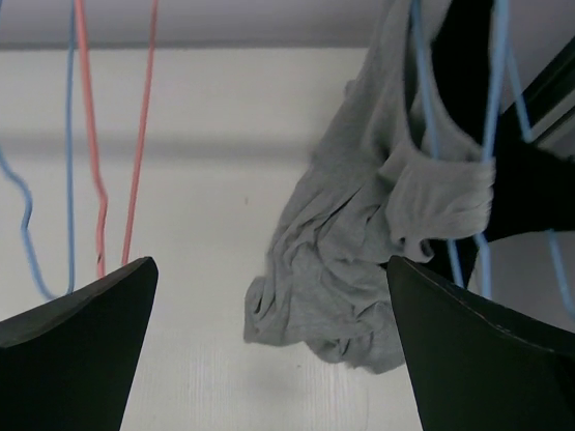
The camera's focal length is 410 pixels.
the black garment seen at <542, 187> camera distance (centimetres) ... 26.2
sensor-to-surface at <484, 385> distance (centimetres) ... 8.4
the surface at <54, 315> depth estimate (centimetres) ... 8.8
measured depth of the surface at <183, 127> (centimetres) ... 64.0
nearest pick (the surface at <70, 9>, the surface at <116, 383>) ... surface at <116, 383>
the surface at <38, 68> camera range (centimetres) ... 67.3
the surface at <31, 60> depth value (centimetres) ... 68.0
